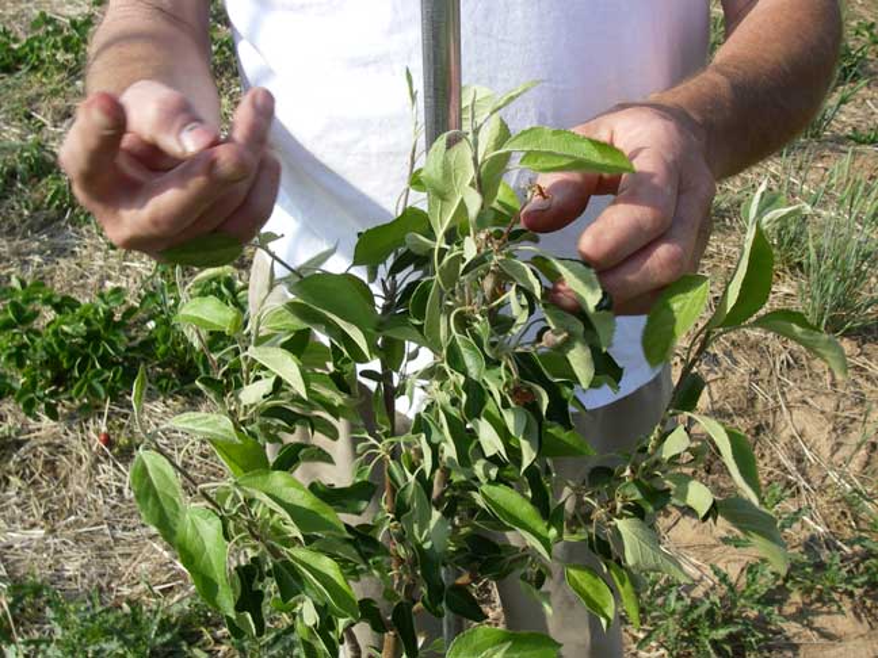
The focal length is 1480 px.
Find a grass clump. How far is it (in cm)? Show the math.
Location: (831, 243)
Opposite edges: (810, 153), (846, 332)
Size in the image = sqrt((846 - 810)**2 + (332 - 153)**2) = 183 px
Real size ~ 27.3 cm
Depth = focal length * real size / size in the image = 1480 * 27.3 / 183 = 220.8 cm
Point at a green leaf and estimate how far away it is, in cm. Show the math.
Location: (565, 152)
Opposite edges: (507, 142), (630, 163)
Size in the image = sqrt((630 - 507)**2 + (163 - 142)**2) = 125 px
Real size ~ 6.4 cm
Depth = focal length * real size / size in the image = 1480 * 6.4 / 125 = 75.8 cm
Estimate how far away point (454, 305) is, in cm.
80.1
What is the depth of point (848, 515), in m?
1.980
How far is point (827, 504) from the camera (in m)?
2.003
